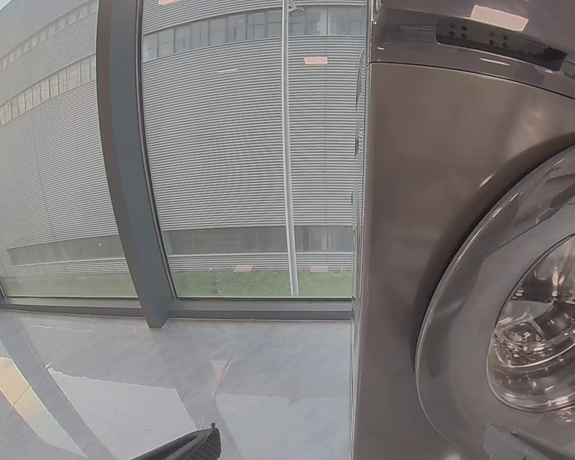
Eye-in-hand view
Does the gap between the lens and the surface at column 328, row 380 exceed 100 cm? Answer: No
how far is the surface at column 434, row 245 from the surface at column 534, row 85 in real life
Answer in cm. Answer: The real-world distance between the surface at column 534, row 85 and the surface at column 434, row 245 is approximately 17.4 cm.
Report the depth value at the surface at column 413, row 381. Answer in cm. Answer: In this image, the depth of the surface at column 413, row 381 is roughly 28.7 cm.
From where this photo was taken, how far away is the surface at column 461, row 180 (cm)? Answer: The camera is separated from the surface at column 461, row 180 by 21.8 cm.
Which is further into the scene, the surface at column 534, row 85 or the surface at column 172, row 140? Answer: Looking at the surface at column 534, row 85 and the surface at column 172, row 140, the one further back is the surface at column 172, row 140.
Say how far the surface at column 413, row 381 is from the surface at column 461, row 180. Answer in cm. Answer: Taking depth into account, the surface at column 413, row 381 and the surface at column 461, row 180 are 24.2 cm apart.
Estimate the camera's range to the surface at column 321, row 436. Answer in cm. Answer: In this image, the depth of the surface at column 321, row 436 is roughly 57.4 cm.
